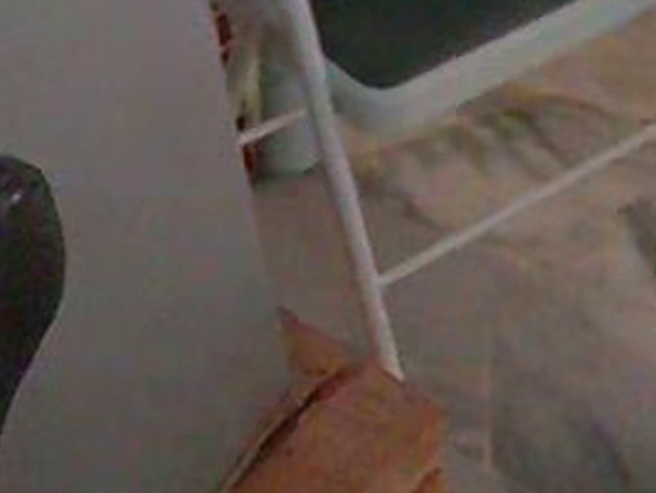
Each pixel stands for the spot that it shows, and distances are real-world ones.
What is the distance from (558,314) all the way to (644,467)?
18.9cm

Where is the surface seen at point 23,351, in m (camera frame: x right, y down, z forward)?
(-0.030, 0.010, 0.098)

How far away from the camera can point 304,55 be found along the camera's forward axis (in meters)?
0.756

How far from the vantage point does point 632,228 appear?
45.34 inches

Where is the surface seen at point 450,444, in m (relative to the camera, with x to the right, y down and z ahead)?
(0.116, 0.188, 0.982)

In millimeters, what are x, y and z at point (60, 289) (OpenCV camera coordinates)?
(-29, 5, 109)

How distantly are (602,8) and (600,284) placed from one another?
357mm

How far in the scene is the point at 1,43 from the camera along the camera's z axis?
43.0 cm

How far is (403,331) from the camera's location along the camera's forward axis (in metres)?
1.080

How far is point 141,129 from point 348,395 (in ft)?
1.168

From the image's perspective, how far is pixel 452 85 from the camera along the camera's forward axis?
2.588 ft

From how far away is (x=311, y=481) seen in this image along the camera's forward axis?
76.8cm

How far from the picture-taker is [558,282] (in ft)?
3.631

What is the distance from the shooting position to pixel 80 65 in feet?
1.553

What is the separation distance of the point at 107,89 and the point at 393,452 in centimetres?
40.4

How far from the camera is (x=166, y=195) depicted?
56.4 cm
